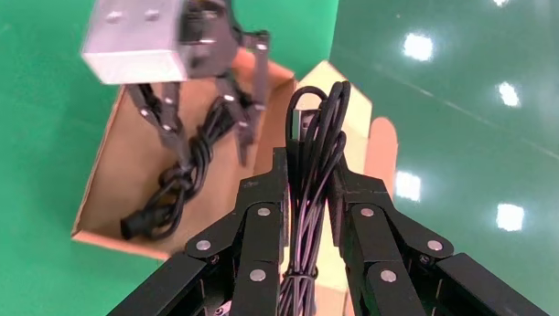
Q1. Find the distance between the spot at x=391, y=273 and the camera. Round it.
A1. 9 centimeters from the camera.

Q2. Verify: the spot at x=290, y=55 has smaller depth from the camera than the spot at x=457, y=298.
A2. No

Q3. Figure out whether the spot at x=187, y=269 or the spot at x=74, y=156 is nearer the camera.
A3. The spot at x=187, y=269, by the look of it.

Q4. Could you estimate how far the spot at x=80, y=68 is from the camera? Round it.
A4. Roughly 41 centimeters from the viewpoint.

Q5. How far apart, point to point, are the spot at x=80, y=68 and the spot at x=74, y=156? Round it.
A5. Roughly 9 centimeters in a straight line.

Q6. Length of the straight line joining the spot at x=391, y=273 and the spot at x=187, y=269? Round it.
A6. My estimate is 5 centimeters.

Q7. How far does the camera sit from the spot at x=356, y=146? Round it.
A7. 57 centimeters from the camera.

